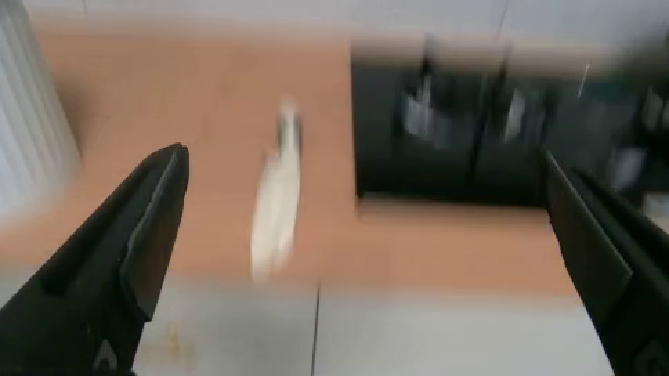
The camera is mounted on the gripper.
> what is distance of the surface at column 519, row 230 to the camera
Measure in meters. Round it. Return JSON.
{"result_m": 0.45}
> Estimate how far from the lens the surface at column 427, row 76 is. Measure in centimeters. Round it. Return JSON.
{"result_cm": 65}
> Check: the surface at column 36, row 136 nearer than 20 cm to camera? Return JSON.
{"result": false}
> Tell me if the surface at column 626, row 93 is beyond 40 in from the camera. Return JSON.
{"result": false}
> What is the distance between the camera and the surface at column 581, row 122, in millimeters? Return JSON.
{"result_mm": 619}
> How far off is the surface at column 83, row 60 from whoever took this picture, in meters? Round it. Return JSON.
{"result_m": 0.68}
